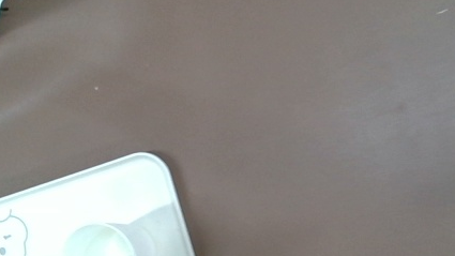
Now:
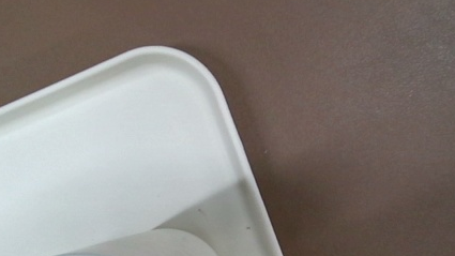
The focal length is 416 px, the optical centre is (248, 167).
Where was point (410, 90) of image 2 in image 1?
[246, 175]
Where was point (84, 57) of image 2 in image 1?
[113, 151]
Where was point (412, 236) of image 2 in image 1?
[245, 236]
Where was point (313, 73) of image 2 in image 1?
[207, 165]
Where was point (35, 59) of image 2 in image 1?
[92, 150]
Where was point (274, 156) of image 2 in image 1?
[190, 199]
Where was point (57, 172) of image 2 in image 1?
[97, 200]
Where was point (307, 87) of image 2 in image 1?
[205, 171]
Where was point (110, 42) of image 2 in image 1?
[125, 146]
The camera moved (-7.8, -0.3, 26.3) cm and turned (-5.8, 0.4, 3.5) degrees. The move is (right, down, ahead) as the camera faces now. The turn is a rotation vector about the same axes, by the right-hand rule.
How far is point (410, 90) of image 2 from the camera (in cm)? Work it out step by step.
In image 1: (246, 175)
Lens distortion: small
With the camera's turn undone = (246, 175) rotated by (5.8, -0.4, -3.5) degrees = (242, 133)
Disparity in x = 242 - 410 = -168 px
Pixels from centre = 242 - 248 = -6 px
Depth = (focal length · move right - pixels from centre · move ahead) / disparity = (416 · (-7.8) - (-6) · 26.3) / (-168) = (-3244.8 - (-157.8)) / (-168) = -3087 / (-168) = 18.4 cm
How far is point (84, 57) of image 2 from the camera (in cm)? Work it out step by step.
In image 1: (113, 151)
Lens distortion: small
With the camera's turn undone = (113, 151) rotated by (5.8, -0.4, -3.5) degrees = (107, 117)
Disparity in y = 117 - 57 = 60 px
Pixels from centre = 117 - 167 = -50 px
Depth = (focal length · move down - pixels from centre · move ahead) / disparity = (416 · (-0.3) - (-50) · 26.3) / 60 = (-124.8 - (-1315)) / 60 = 1190.2 / 60 = 19.8 cm
